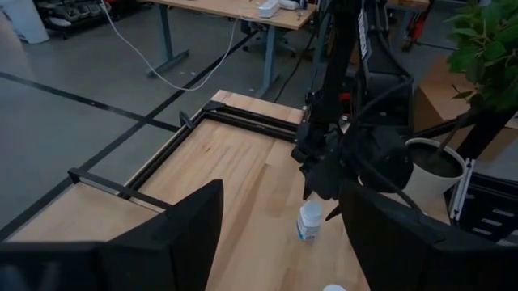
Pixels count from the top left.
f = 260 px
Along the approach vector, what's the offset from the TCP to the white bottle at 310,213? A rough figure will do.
35 cm from the fingertips.
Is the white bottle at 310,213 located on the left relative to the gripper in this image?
no
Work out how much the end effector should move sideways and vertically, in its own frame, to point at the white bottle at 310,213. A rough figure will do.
Move the gripper 9 cm right and 24 cm down.
